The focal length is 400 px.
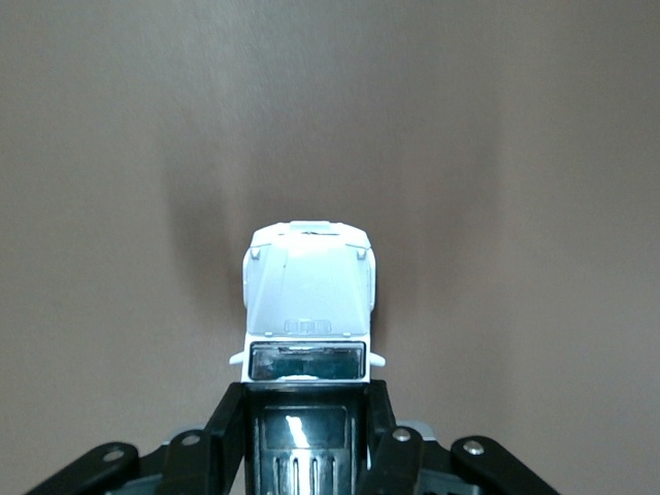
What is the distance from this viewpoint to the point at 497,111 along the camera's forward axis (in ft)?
0.562

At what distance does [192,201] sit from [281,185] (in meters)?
0.038

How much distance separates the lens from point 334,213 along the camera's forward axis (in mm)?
172

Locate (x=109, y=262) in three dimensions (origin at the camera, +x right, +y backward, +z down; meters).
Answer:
(-0.095, -0.168, 0.004)

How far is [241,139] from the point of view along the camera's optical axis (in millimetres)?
165

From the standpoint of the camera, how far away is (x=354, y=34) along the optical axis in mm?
162

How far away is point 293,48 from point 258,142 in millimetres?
40

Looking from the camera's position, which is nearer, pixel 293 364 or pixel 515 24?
pixel 293 364

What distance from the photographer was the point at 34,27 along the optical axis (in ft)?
0.504

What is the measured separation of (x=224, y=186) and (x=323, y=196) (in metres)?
0.042

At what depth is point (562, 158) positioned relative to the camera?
0.176 m

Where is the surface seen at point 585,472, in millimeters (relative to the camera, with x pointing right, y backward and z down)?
(127, -200, 111)

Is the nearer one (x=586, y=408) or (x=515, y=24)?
(x=515, y=24)

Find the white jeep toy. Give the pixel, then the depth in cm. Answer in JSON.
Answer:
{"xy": [306, 299], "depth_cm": 14.1}

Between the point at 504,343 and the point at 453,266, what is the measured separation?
1.80 inches

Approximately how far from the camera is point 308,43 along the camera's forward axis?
162 mm

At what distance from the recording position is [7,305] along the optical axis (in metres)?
0.168
